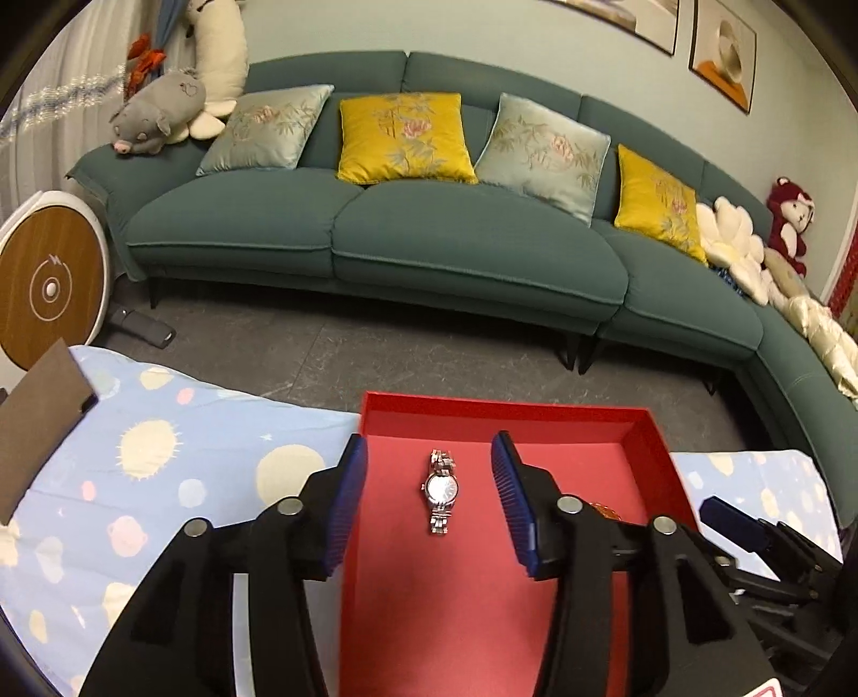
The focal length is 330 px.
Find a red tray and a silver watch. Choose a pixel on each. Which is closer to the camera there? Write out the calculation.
Red tray: pixel (448, 615), depth ≈ 15.6 cm
Silver watch: pixel (439, 490), depth ≈ 21.0 cm
Comparison: 15.6 < 21.0
Answer: red tray
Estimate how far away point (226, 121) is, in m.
0.840
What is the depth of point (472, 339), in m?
1.001
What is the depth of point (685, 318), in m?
0.696
